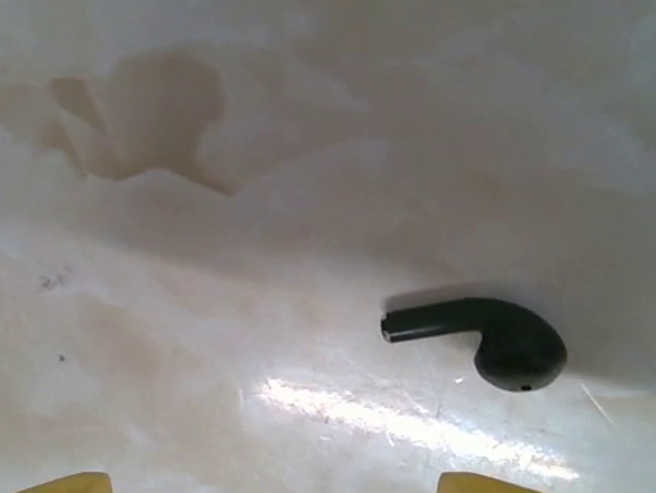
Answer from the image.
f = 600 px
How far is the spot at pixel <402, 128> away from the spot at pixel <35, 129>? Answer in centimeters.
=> Around 8.0 centimeters, point to point.
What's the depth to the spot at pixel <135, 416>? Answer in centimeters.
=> 14.1 centimeters or so.
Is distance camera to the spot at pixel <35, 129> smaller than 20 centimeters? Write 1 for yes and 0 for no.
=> 1
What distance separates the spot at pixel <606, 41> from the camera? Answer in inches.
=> Approximately 4.0 inches.
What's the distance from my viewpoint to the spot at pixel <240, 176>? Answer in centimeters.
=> Estimated at 12.0 centimeters.
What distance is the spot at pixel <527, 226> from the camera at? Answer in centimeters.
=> Estimated at 11.1 centimeters.
